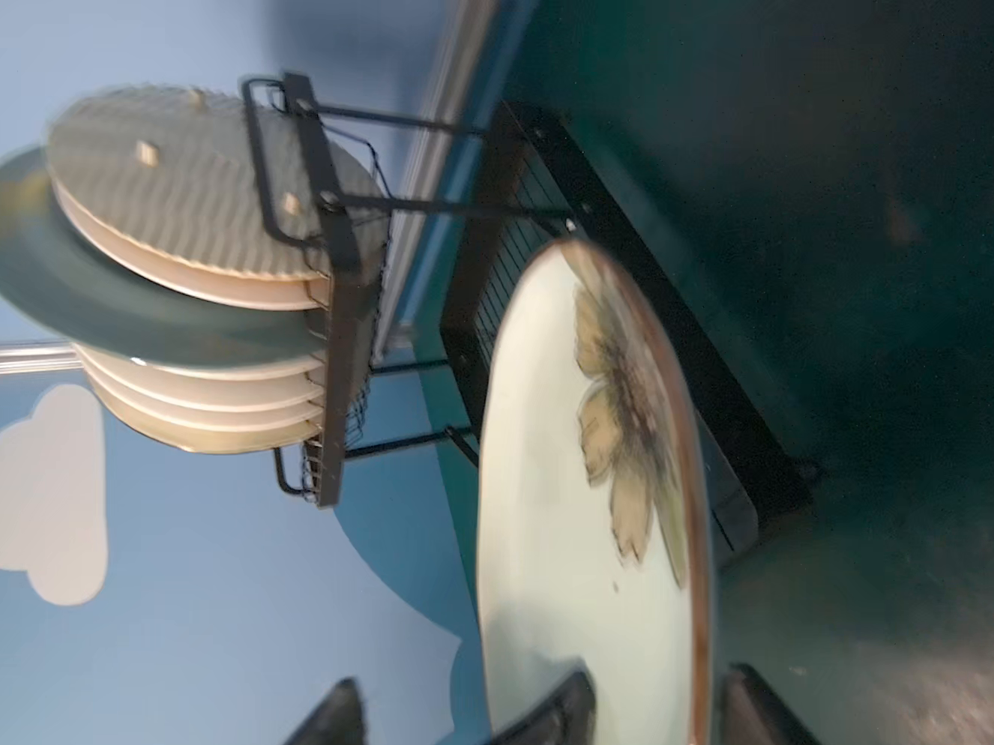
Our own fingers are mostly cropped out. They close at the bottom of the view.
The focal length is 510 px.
Right now, the white plate at pixel column 262, row 395 is 292 millimeters from the gripper tips.
